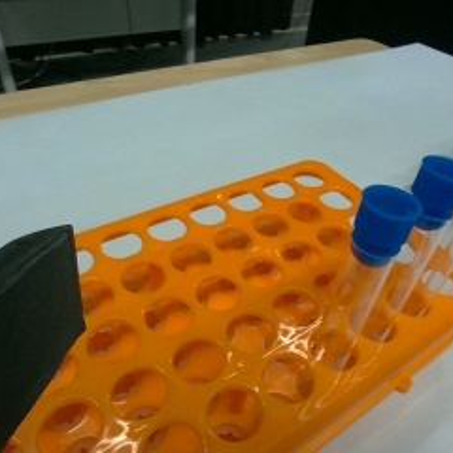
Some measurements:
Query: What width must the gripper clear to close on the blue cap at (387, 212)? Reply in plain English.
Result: The width across the blue cap at (387, 212) works out to 14 millimeters.
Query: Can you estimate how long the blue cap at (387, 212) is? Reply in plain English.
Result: Based on the photo, the length of the blue cap at (387, 212) is estimated at 22 millimeters.
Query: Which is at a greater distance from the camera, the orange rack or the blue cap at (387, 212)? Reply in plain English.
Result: Of the orange rack and the blue cap at (387, 212), the more remote from the camera is the orange rack.
